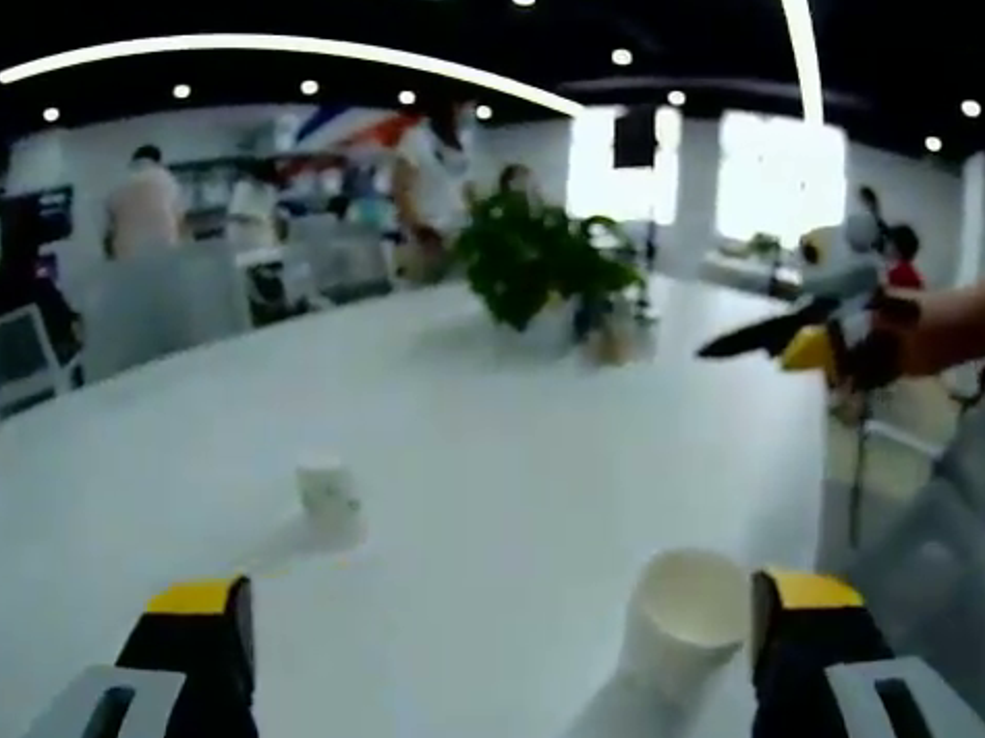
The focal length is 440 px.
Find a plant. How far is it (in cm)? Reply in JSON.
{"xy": [525, 253], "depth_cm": 71.8}
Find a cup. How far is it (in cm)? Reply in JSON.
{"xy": [687, 618], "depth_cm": 18.7}
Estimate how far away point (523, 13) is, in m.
2.767
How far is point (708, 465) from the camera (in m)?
0.499
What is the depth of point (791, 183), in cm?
369.6
